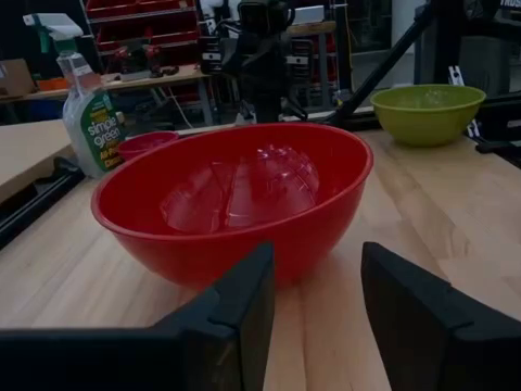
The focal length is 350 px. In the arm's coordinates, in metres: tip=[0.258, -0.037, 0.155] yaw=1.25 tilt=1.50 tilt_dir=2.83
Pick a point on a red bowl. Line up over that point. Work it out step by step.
Red bowl: at (233, 196)
Where the gripper would land: below the picture
Gap right in the picture ≈ -0.088 m
Gap up in the picture ≈ 0.271 m
Picture right, in the arm's axes = (cos(yaw), sin(yaw)) = (cos(1.25), sin(1.25)) = (0.315, 0.949)
Picture up, in the arm's axes = (-sin(yaw), cos(yaw)) = (-0.949, 0.315)
Move = gap right * picture right + gap up * picture up = -0.088 * (0.315, 0.949) + 0.271 * (-0.949, 0.315) = (-0.285, 0.002) m
New position = tip + move = (0.258, -0.037) + (-0.285, 0.002) = (-0.027, -0.035) m
Length of the move = sqrt((-0.285)^2 + 0.002^2) = 0.285 m
Lined up already (within 0.02 m)? 0.285 >= 0.02, so no
